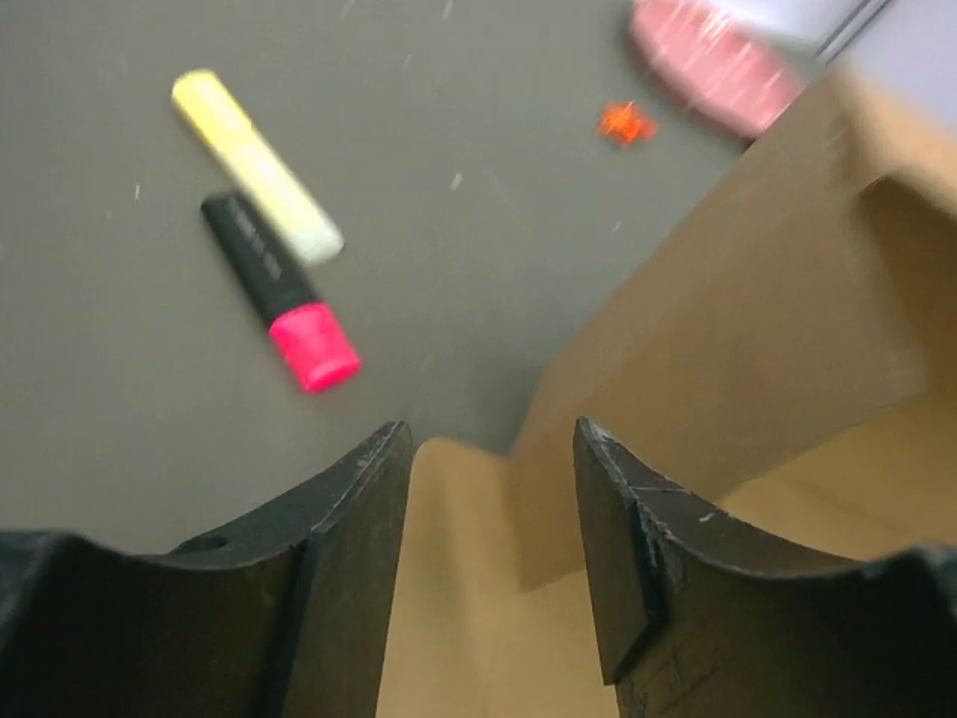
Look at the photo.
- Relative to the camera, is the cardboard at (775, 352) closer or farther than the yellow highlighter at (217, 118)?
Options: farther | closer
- closer
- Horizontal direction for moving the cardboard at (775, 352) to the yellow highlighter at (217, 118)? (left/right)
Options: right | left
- left
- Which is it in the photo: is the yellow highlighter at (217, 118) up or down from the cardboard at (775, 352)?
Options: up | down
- up
